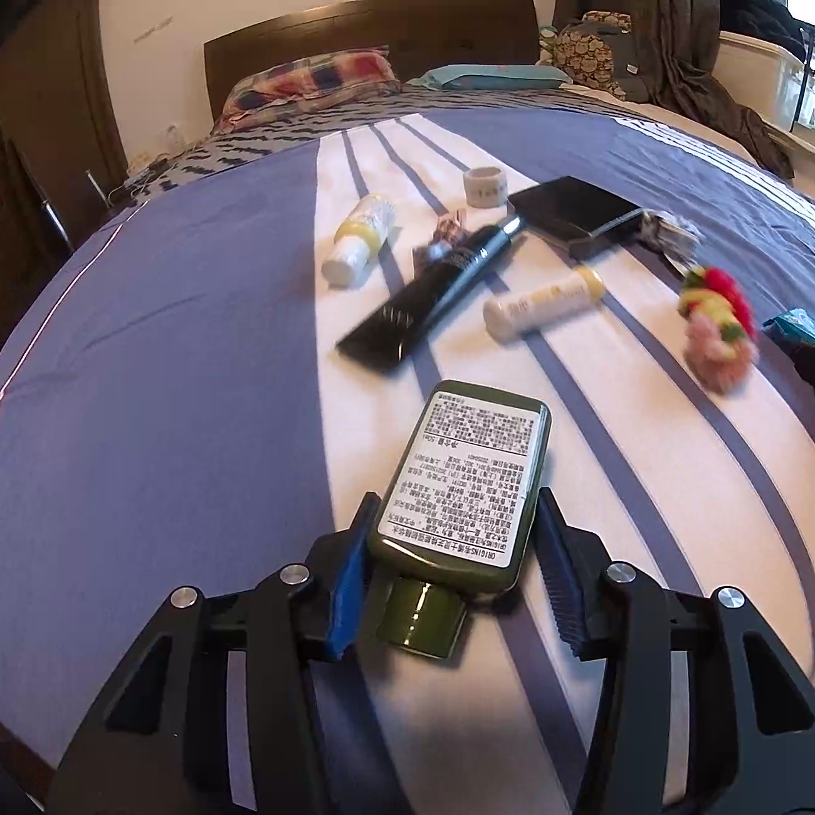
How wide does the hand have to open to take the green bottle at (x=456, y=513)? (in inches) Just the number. 1.5
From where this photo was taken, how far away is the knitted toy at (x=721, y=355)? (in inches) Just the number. 5.4
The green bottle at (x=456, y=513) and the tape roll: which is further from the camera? tape roll
